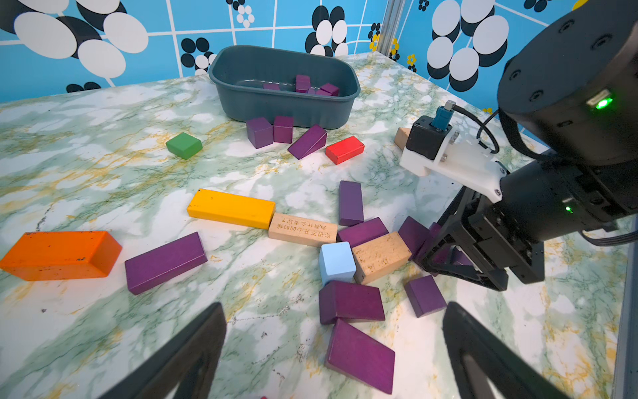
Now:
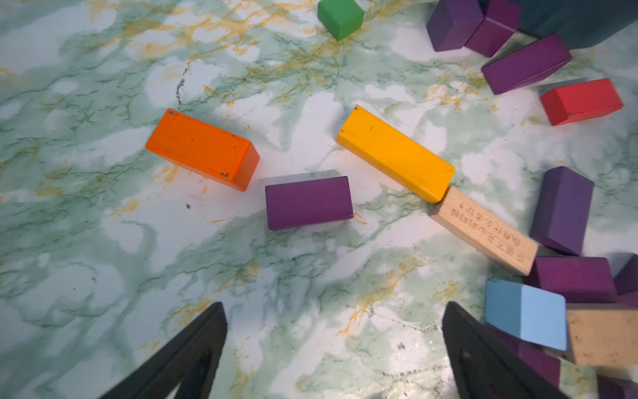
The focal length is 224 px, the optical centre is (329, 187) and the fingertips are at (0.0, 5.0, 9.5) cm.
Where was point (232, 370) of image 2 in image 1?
out of view
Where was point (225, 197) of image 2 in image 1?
[86, 288]
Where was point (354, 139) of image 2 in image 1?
[200, 208]
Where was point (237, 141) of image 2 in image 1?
[94, 234]
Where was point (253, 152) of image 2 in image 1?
[113, 241]
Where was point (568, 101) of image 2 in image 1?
[335, 151]
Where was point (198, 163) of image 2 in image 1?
[53, 260]
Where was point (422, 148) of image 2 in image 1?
[254, 198]
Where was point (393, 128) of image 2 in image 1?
[228, 193]
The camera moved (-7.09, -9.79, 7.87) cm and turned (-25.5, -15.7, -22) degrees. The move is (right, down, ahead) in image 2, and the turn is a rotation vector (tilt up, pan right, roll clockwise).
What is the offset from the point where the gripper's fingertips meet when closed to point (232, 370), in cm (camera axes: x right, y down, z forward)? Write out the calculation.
Same point in image 1: out of view, so can't triangulate
Depth by eye: about 14.3 cm
Right of the camera: about -6.3 cm
Down from the camera: about 11.0 cm
From the fingertips = (right, down, depth) - fingertips = (-6.3, 11.0, 14.3) - (0.0, 5.0, 9.5) = (-6.3, 6.0, 4.8) cm
Is that point where the fingertips would close? no
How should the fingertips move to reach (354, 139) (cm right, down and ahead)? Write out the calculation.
Same point in image 1: (200, 208)
Lens distortion: small
With the camera's turn undone = (200, 208) rotated by (25.5, 15.7, 22) degrees = (284, 71)
Shift in x = 284 - 354 = -70 px
Pixels from centre = 284 - 329 = -45 px
Depth = (focal length * move right - pixels from centre * move ahead) / shift = (224 * (-7.09) - (-45) * 7.87) / (-70) = (-1588.16 - (-354.15)) / (-70) = -1234.01 / (-70) = 17.6 cm
Right of the camera: about 2.0 cm
Down from the camera: about -3.5 cm
From the fingertips = (right, down, depth) - fingertips = (2.0, -3.5, 17.6) - (0.0, 5.0, 9.5) = (2.0, -8.5, 8.1) cm
Is that point where the fingertips would close? no
